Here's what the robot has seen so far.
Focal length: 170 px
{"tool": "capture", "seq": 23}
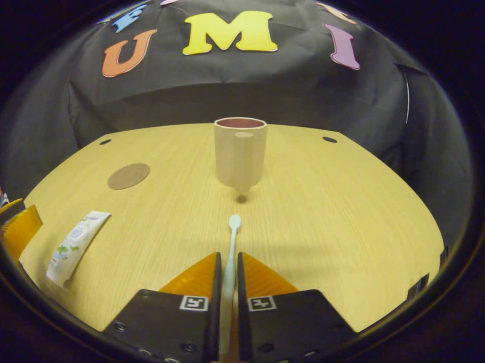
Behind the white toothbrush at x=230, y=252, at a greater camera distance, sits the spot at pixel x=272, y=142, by 11 inches.
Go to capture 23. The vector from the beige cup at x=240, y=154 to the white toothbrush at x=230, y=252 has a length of 5 inches.
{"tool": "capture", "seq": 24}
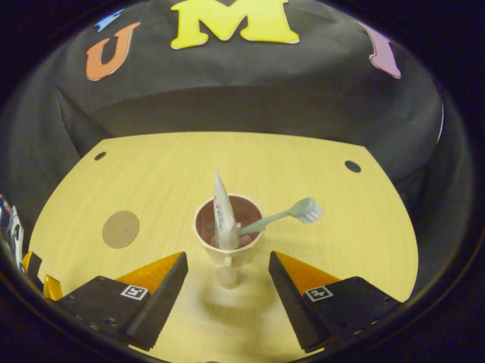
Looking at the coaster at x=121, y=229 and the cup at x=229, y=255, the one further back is the coaster.
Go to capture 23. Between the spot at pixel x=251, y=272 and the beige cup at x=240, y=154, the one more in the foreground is the spot at pixel x=251, y=272.
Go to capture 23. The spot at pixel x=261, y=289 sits 3 inches from the camera.
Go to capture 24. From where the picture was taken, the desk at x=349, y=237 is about 9 inches away.
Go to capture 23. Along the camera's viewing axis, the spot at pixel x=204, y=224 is 7 inches out.
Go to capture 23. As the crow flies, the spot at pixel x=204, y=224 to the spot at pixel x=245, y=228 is 2 inches.
